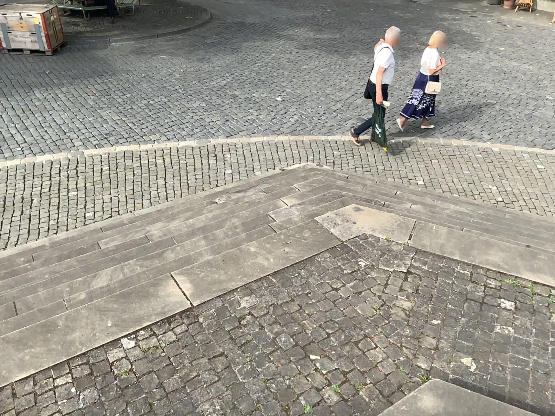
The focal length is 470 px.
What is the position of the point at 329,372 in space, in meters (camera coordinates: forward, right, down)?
(2.40, 0.29, 0.85)

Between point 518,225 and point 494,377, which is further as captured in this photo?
point 518,225

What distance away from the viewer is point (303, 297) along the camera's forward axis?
9.39ft

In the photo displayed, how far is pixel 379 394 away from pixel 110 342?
1.44m

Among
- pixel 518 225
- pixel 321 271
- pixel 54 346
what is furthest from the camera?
pixel 518 225

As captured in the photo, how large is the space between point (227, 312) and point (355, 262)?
3.12 ft

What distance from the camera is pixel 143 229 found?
4.72m

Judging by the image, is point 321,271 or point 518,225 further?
point 518,225

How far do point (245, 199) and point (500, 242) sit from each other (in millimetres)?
2545

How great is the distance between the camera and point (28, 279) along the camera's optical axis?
3.68m

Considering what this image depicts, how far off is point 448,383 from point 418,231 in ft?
4.40

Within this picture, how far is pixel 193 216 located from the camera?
4.74m

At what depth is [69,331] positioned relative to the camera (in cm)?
263

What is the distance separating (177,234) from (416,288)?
7.11 feet

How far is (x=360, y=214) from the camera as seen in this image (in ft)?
12.2

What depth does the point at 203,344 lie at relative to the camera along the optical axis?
2.55m

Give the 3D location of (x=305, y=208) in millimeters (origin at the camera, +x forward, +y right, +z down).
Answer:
(4160, 293, -3)

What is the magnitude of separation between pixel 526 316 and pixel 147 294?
2.27 meters

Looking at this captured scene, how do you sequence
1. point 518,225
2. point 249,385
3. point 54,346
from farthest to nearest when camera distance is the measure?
point 518,225 > point 54,346 > point 249,385

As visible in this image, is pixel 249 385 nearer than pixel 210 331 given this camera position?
Yes

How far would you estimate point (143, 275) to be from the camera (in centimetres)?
325

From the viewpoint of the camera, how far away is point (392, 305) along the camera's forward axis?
2.80m

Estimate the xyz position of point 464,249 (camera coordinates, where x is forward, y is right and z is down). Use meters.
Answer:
(3.23, 1.33, 0.28)
